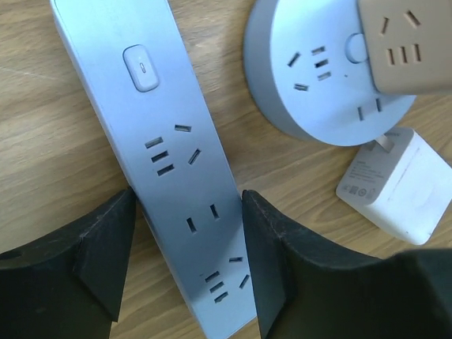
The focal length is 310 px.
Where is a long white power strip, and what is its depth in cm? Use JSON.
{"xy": [115, 23], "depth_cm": 11.6}
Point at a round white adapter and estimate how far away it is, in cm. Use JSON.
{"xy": [308, 71], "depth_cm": 14.9}
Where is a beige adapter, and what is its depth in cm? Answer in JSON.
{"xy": [405, 4], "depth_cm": 12.5}
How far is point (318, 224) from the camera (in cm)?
20.1
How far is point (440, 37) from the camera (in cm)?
11.9
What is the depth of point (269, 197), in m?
0.19
